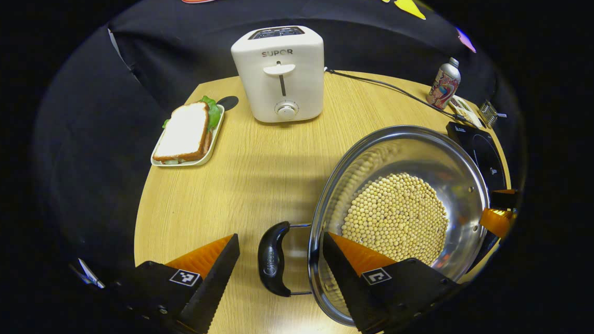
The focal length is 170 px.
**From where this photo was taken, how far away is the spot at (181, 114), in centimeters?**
I'd say 25.4 cm.

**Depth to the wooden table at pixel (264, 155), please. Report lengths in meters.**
0.247 m or so.

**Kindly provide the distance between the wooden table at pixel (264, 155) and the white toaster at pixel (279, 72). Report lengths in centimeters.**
They're about 13.8 cm apart.

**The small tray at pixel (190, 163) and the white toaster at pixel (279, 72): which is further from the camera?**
The small tray.

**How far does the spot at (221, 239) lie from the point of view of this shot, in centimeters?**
About 12.3 cm.

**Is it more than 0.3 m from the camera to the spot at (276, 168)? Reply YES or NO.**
NO.

